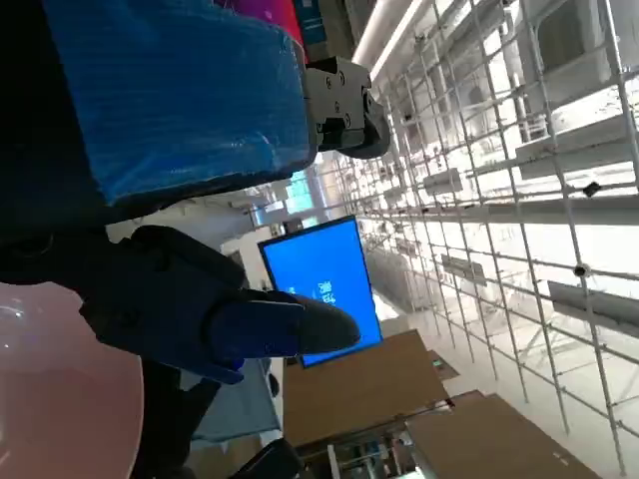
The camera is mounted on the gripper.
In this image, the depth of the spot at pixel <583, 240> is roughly 264 cm.
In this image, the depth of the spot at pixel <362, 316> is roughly 144 cm.
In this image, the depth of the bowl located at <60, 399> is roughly 31 cm.
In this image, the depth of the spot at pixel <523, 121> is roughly 279 cm.
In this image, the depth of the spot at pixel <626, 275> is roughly 235 cm.
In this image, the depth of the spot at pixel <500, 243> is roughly 361 cm.
